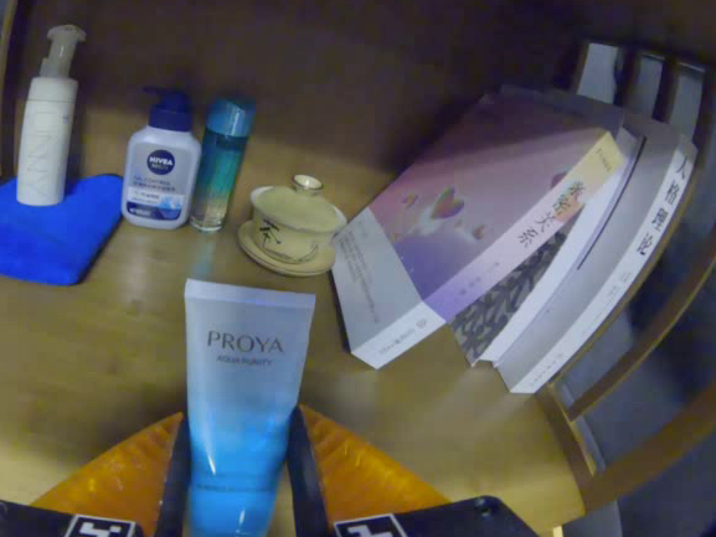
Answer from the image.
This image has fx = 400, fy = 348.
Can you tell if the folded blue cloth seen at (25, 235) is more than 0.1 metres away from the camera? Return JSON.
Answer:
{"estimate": true}
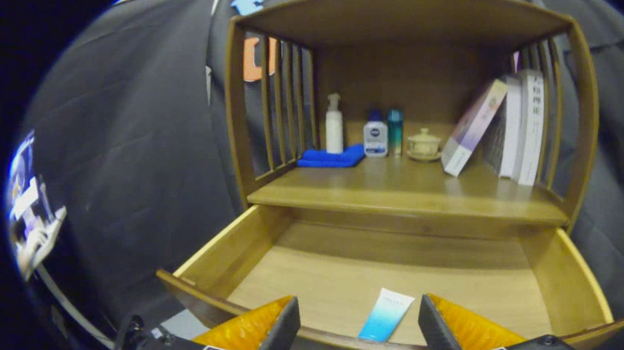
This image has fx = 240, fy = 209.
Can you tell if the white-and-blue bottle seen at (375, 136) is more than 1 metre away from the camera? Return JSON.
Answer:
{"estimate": false}
